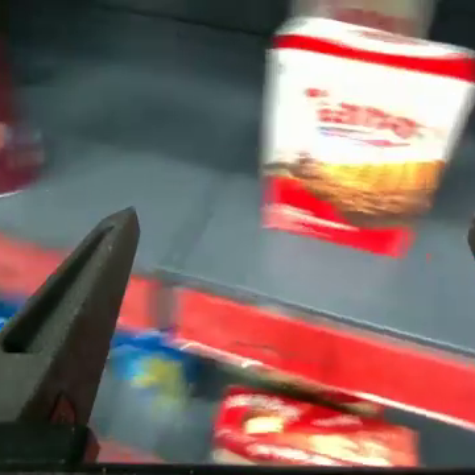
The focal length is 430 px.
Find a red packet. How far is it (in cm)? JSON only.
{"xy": [305, 429], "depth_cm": 52.3}
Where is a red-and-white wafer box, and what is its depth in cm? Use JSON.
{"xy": [364, 126], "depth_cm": 24.7}
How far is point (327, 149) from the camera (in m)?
0.264
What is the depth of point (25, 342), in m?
0.078
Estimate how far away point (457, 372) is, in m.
0.253
